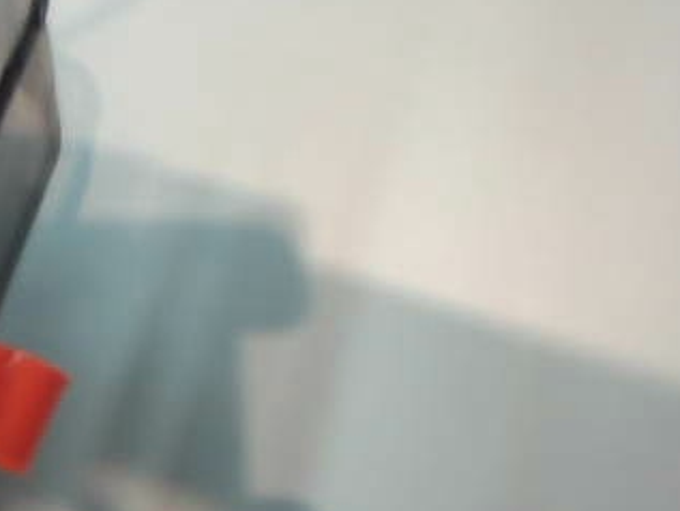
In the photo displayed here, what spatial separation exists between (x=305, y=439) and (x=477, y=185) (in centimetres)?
8.3

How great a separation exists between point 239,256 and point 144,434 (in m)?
0.05

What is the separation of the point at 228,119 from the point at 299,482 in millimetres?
97

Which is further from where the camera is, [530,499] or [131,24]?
[131,24]

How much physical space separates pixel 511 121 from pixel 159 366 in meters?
0.12

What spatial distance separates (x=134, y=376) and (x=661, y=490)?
0.12 metres

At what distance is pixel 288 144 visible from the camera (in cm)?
25.2

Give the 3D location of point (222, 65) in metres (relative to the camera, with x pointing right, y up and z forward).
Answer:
(-0.031, 0.051, 0.260)

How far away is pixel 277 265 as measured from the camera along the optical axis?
23.6 centimetres

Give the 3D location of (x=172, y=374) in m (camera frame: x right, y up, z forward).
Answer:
(-0.038, -0.027, 0.219)

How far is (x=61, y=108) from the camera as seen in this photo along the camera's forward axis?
0.807 ft

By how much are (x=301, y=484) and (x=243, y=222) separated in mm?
67

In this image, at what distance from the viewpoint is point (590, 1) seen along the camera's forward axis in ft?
0.95

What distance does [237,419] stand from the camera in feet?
0.71

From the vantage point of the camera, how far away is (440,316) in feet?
0.77

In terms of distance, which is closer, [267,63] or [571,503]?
[571,503]

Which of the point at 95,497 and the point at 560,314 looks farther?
the point at 560,314

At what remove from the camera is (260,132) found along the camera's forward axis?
252 mm

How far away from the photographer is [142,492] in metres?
0.20

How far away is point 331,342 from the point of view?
0.23 metres

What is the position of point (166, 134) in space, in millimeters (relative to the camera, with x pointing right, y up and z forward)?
(-44, 31, 248)
